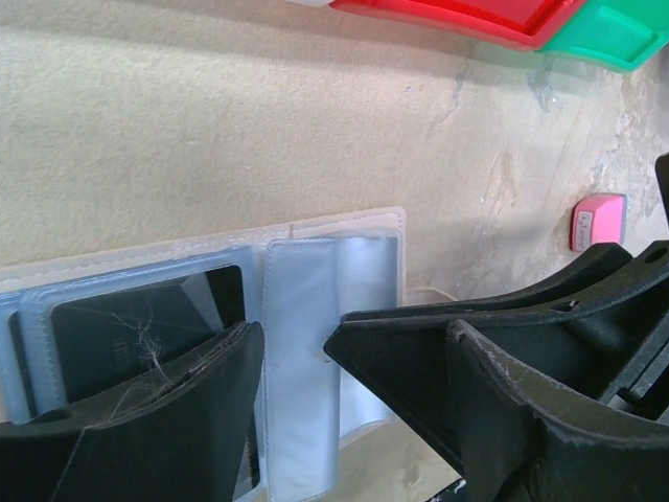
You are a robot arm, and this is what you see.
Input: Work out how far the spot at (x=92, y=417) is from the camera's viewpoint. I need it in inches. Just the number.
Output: 2.9
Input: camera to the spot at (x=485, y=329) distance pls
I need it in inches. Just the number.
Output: 5.6
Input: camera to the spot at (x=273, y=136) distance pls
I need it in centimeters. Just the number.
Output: 16.1
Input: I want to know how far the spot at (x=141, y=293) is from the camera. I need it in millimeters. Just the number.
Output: 136
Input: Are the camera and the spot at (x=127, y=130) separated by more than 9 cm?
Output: yep
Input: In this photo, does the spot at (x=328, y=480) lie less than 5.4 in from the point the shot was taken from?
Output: nope
